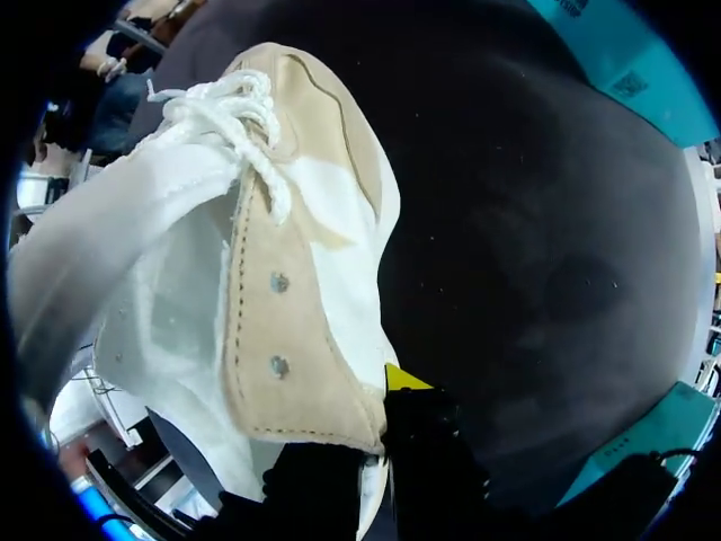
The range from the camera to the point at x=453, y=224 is 5.3 inches.
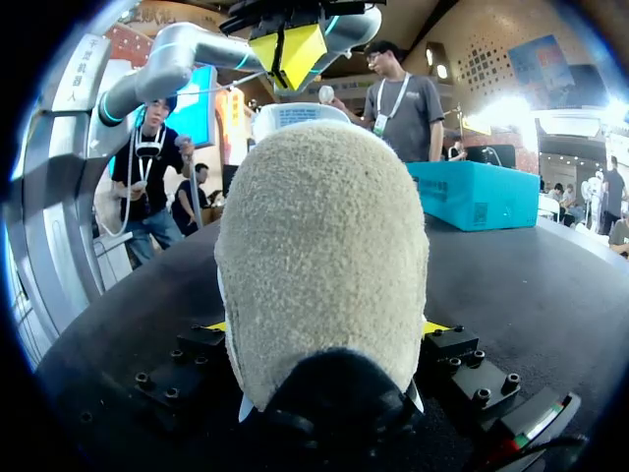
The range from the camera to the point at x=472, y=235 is 12.9 inches.
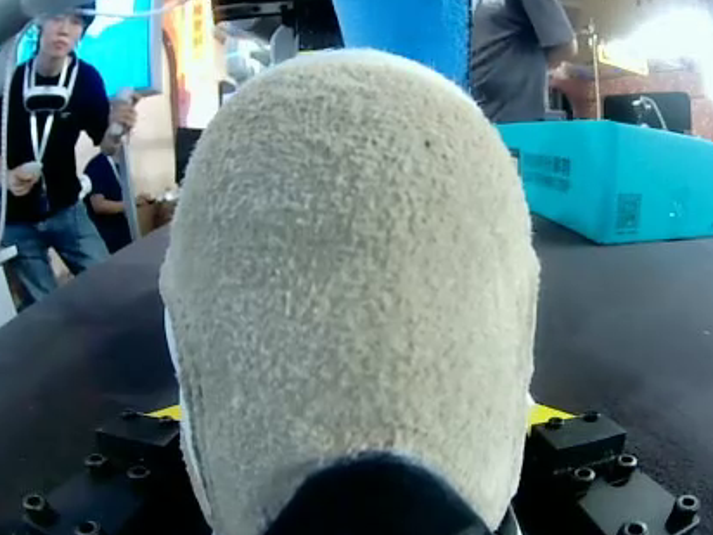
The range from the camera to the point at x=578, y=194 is 15.1 inches.
